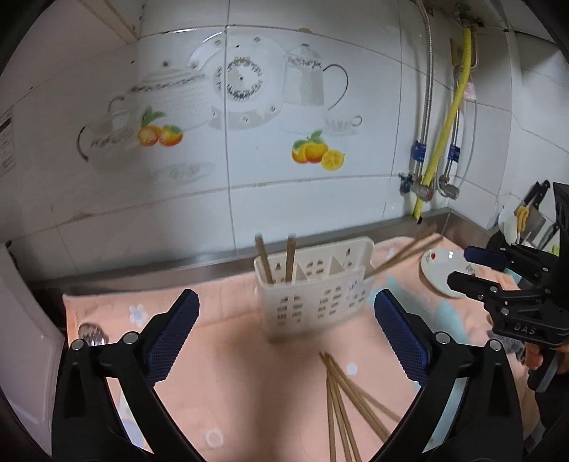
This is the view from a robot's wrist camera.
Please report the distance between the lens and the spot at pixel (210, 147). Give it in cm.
27.4 centimetres
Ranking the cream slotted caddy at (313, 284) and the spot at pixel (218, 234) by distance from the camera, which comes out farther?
The spot at pixel (218, 234)
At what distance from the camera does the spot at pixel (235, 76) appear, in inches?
9.3 inches
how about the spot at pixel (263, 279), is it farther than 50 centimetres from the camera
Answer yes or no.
No
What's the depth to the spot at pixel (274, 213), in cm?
36.3 centimetres
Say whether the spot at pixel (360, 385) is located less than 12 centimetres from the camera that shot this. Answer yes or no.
No
